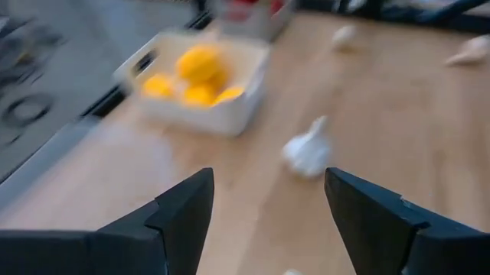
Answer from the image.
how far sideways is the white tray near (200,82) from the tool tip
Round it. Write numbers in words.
Three inches left.
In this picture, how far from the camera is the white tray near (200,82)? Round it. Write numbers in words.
Fifteen inches.
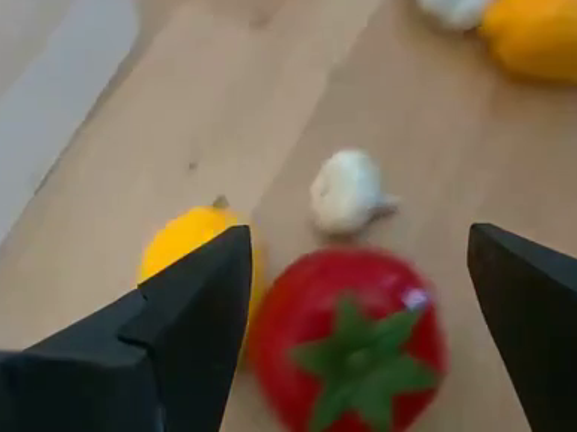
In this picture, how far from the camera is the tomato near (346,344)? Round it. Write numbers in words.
Six inches.
